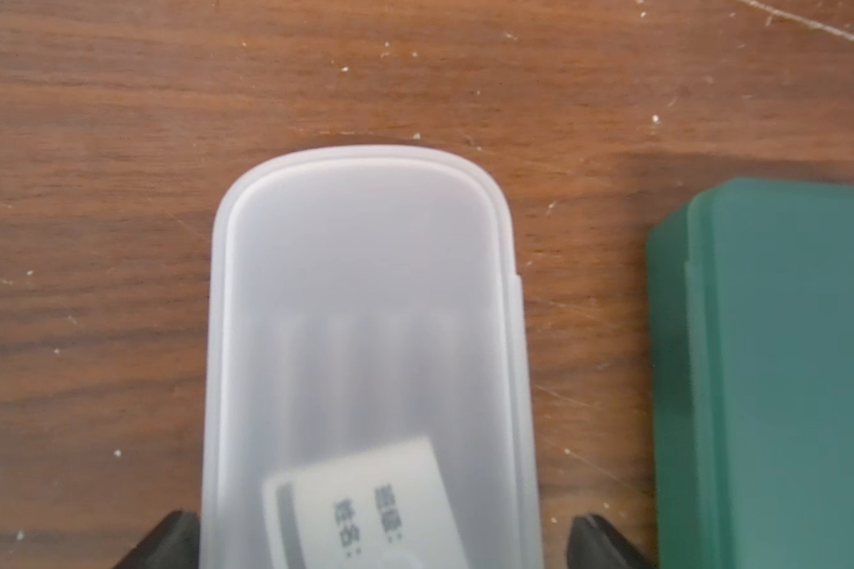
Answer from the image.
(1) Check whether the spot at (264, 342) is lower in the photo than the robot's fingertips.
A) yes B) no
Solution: B) no
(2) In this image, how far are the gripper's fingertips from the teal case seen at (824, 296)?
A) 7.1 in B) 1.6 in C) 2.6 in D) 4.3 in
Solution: D) 4.3 in
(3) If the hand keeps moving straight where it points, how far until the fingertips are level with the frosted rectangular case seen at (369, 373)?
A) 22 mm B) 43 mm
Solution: A) 22 mm
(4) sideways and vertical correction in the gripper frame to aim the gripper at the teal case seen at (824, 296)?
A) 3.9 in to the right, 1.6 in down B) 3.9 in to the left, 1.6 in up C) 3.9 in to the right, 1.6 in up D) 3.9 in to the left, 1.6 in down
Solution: C) 3.9 in to the right, 1.6 in up
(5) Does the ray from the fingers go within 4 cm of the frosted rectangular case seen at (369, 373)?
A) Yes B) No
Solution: A) Yes
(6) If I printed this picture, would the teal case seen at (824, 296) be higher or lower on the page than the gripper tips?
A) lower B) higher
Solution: B) higher
